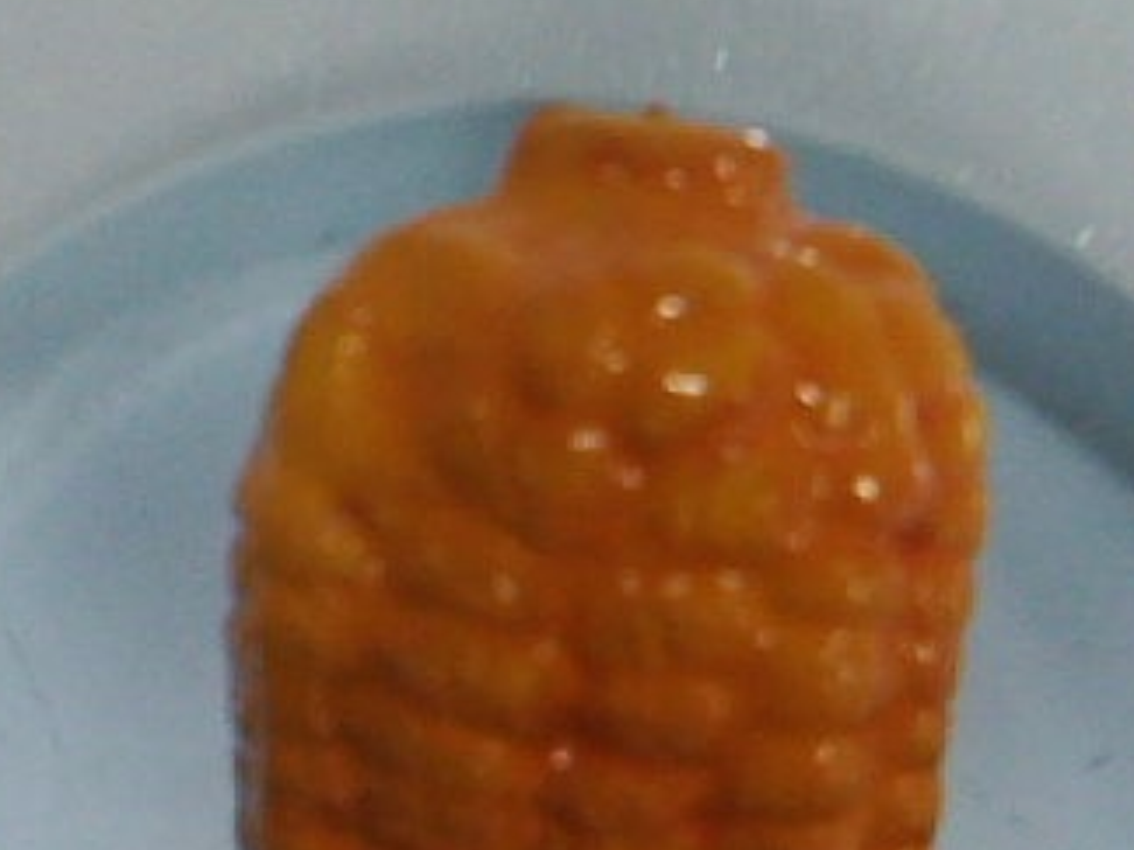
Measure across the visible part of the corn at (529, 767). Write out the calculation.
Actual span ≈ 3.9 cm
Endpoints: (239, 767), (936, 767)
Span in the image = 936 - 239 = 697 px
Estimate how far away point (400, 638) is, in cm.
8.8
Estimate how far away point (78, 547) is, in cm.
18.6
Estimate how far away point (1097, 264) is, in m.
0.166
